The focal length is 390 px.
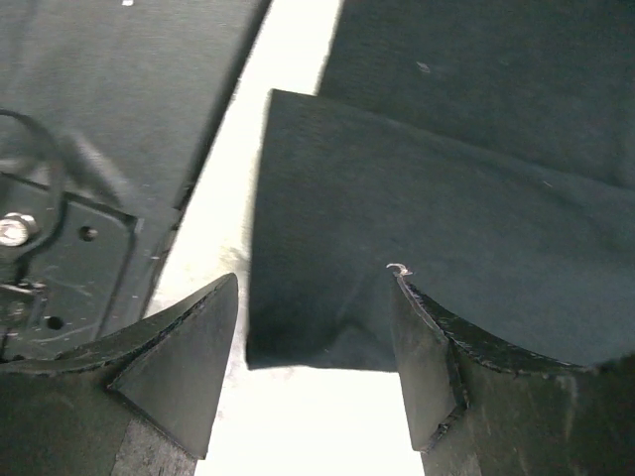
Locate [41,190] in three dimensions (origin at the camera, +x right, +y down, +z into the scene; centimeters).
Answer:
(-10.3, -1.6, 14.0)

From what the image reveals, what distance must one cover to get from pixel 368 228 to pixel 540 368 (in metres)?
0.117

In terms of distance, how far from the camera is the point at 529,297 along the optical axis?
208mm

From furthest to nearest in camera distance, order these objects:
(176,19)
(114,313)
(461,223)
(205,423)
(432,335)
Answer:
(461,223) → (114,313) → (176,19) → (205,423) → (432,335)

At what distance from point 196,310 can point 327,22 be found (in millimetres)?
114

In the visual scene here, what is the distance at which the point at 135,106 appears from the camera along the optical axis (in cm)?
14.0

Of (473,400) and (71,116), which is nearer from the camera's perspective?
(473,400)

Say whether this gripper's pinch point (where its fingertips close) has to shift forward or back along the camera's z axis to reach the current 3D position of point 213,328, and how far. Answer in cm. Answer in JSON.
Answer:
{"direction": "back", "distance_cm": 3.1}

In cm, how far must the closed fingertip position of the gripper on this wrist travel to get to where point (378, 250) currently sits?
4.5

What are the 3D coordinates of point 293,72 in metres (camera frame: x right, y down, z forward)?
(-0.012, -0.062, 0.149)

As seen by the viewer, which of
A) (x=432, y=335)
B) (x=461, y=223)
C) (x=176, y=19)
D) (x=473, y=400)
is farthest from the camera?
(x=461, y=223)

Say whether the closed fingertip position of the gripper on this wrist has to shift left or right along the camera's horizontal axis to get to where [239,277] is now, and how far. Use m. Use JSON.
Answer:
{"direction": "left", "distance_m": 0.032}

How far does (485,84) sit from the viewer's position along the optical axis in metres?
0.164

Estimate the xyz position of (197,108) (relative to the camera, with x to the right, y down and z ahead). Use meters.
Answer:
(-0.048, -0.048, 0.145)

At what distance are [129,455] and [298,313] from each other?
11.1 cm

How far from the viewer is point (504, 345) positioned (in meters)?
0.084

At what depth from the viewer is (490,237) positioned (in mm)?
190

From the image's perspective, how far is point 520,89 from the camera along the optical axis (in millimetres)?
168

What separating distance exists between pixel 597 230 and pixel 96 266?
238 millimetres

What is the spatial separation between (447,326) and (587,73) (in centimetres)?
15.1

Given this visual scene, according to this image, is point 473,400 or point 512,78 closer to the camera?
point 473,400

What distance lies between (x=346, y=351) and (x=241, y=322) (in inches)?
2.15

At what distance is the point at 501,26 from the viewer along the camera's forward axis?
15.8cm

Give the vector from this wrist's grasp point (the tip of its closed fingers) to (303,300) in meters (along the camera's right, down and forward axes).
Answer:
(-0.005, 0.011, 0.030)

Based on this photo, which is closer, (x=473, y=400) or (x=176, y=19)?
(x=473, y=400)

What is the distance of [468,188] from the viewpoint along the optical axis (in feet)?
0.586

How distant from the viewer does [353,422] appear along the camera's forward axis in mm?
212
